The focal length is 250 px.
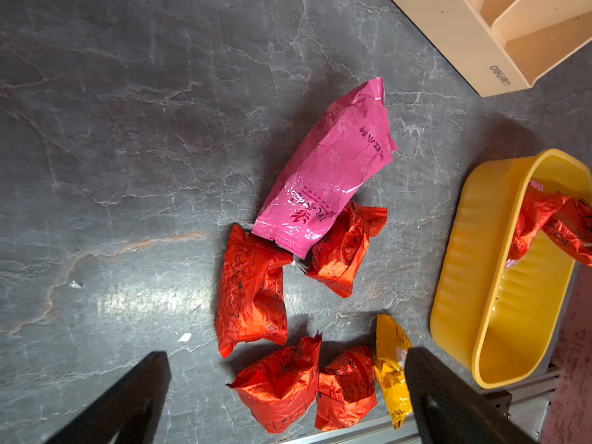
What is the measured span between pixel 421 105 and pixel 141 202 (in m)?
0.265

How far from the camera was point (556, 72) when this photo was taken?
0.347 meters

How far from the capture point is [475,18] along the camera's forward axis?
0.664 feet

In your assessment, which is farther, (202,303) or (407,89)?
(407,89)

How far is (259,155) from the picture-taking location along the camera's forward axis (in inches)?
7.55

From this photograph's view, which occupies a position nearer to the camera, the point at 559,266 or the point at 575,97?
the point at 559,266

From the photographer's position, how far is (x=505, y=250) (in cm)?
24.4

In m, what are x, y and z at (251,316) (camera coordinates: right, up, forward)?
(-0.032, -0.062, 0.175)

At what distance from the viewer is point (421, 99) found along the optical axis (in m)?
0.253

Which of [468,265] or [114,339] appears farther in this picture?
[468,265]

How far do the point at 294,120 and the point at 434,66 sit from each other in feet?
0.539

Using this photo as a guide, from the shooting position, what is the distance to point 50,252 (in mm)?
145

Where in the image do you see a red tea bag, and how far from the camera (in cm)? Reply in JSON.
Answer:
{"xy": [566, 226], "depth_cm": 24.5}

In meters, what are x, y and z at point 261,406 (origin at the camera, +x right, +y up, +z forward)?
(-0.028, -0.135, 0.195)

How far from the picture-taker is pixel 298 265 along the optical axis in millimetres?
225

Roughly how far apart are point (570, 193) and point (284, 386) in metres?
0.397

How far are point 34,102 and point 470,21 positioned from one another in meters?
0.309

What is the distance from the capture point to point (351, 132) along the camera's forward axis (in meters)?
0.170
